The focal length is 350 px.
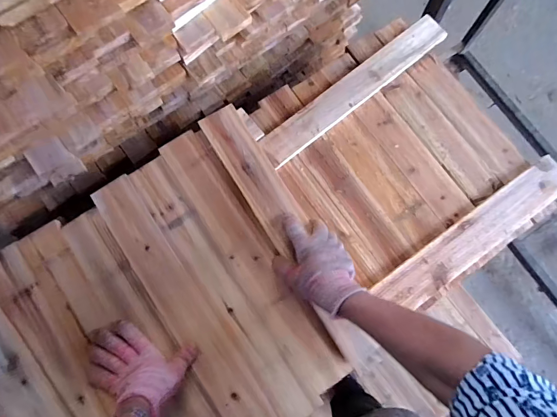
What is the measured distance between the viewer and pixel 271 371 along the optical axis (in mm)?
577

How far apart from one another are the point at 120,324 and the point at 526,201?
75.5 cm

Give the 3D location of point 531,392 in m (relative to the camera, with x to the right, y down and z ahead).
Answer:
(0.227, 0.165, 0.315)

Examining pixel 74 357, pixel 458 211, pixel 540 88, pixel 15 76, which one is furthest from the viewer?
pixel 540 88

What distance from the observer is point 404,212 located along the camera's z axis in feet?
2.19

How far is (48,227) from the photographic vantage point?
620 millimetres

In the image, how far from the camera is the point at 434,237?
2.144ft

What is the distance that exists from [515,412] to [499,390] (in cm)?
2.6

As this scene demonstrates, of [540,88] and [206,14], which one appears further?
[540,88]

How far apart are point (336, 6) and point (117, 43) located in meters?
0.55

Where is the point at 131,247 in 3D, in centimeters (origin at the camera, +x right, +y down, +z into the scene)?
(-25.9, 6.8, 61.6)

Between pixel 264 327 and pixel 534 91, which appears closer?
pixel 264 327

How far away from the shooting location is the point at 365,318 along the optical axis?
470mm

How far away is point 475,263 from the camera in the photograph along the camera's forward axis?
0.64m

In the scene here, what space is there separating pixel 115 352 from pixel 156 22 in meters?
0.51

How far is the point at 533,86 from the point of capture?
1898mm

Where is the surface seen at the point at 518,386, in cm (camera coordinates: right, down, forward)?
(22.1, 16.4, 32.3)

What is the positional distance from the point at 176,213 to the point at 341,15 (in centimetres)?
64.6

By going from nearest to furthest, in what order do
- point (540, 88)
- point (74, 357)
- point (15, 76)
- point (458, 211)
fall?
point (15, 76)
point (74, 357)
point (458, 211)
point (540, 88)

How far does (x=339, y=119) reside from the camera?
683mm

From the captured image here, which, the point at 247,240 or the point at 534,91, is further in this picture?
the point at 534,91

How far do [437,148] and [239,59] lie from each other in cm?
44.2

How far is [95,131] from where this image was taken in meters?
0.63
